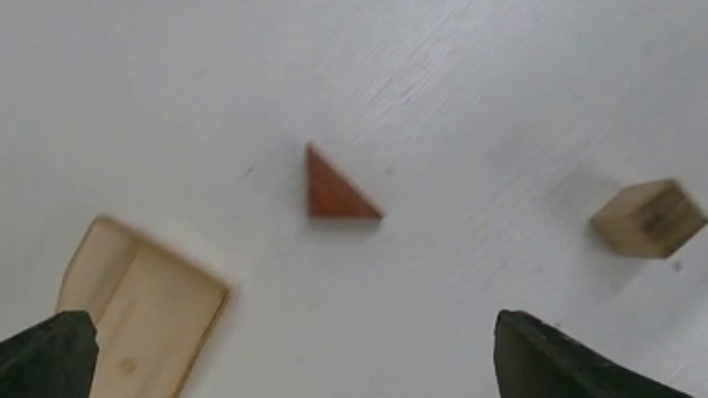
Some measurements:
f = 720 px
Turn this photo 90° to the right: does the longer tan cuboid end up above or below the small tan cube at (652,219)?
Above.
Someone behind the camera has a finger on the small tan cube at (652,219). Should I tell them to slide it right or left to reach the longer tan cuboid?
Left.
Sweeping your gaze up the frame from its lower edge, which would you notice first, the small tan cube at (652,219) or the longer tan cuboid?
The longer tan cuboid.
